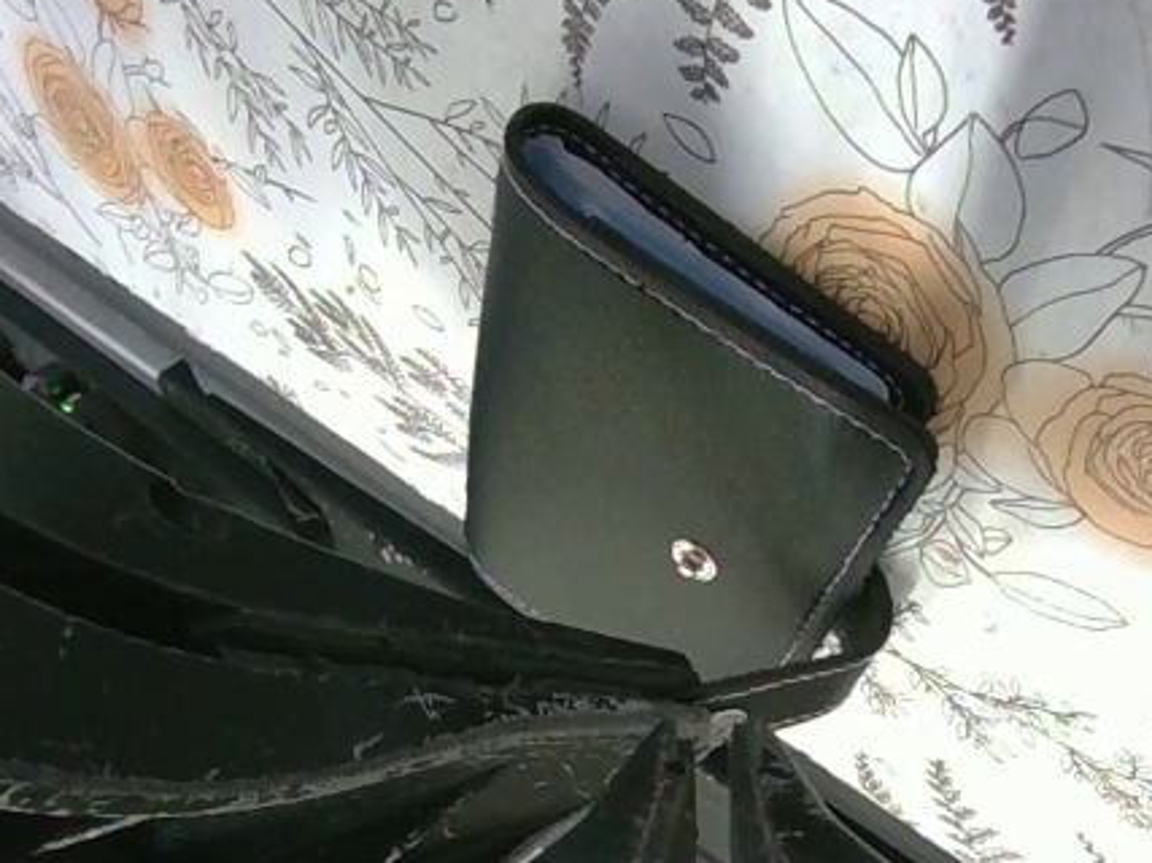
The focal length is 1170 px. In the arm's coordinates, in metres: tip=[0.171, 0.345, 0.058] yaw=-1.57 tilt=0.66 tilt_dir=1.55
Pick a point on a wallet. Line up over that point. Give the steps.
Wallet: pixel (702, 451)
Going straight down, the gripper lands at: (882, 556)
Offset right in the picture: about -0.031 m
Offset up in the picture: about 0.006 m
Picture right, in the arm's axes = (cos(yaw), sin(yaw)) = (cos(-1.57), sin(-1.57)) = (0.001, -1.000)
Picture up, in the arm's axes = (-sin(yaw), cos(yaw)) = (1.000, 0.001)
Move = offset right * picture right + offset up * picture up = -0.031 * (0.001, -1.000) + 0.006 * (1.000, 0.001) = (0.006, 0.031) m
Target = tip + move = (0.171, 0.345) + (0.006, 0.031) = (0.177, 0.376) m
Length of the move = sqrt(0.006^2 + 0.031^2) = 0.032 m
Lined up before the move (within 0.02 m)? 0.032 >= 0.02, so no
